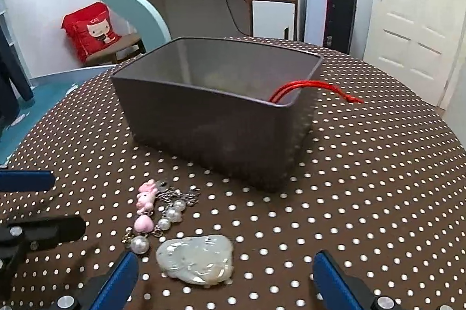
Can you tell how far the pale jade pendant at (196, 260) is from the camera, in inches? 5.1 inches
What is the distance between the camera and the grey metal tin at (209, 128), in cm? 15.0 centimetres
